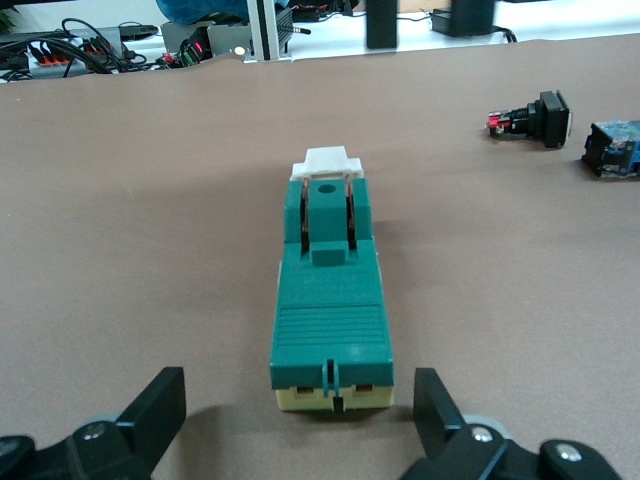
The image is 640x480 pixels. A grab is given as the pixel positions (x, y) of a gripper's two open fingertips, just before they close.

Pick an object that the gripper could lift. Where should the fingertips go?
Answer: [[263, 272], [396, 266]]

